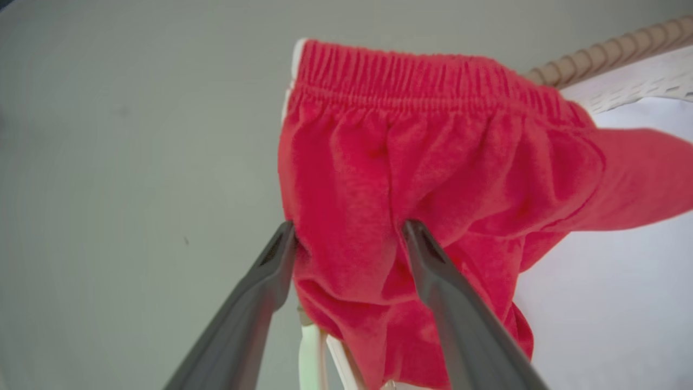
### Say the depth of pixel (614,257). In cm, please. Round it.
It's 19 centimeters away.

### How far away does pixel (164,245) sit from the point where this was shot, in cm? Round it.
Looks like 31 centimeters.

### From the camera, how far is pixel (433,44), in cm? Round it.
Estimated at 26 centimeters.

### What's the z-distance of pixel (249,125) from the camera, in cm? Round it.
I'd say 29 centimeters.

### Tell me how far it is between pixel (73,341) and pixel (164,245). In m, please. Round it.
I'd say 0.21 meters.

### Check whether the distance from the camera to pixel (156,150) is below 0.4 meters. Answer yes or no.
Yes

